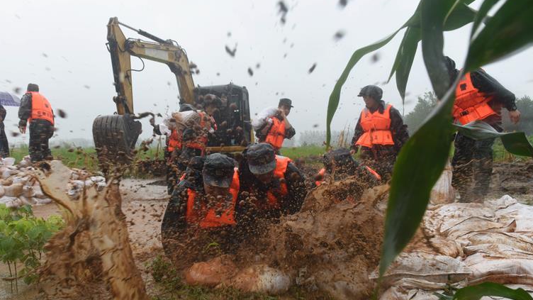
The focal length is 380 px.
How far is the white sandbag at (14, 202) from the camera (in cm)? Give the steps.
Edges: (0, 199), (24, 201)
True size ≈ 38.3 cm
Size in pixels = √((24 − 0)² + (201 − 199)²) = 24 px
Depth = focal length × true size / size in pixels = 380 × 38.3 / 24 = 606.4 cm
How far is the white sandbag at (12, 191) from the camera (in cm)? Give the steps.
Edges: (4, 189), (23, 189)
True size ≈ 33.2 cm
Size in pixels = 23 − 4 = 19 px
Depth = focal length × true size / size in pixels = 380 × 33.2 / 19 = 664.0 cm
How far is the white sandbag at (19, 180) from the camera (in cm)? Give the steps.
Edges: (12, 180), (28, 180)
True size ≈ 30.4 cm
Size in pixels = 28 − 12 = 16 px
Depth = focal length × true size / size in pixels = 380 × 30.4 / 16 = 722.0 cm
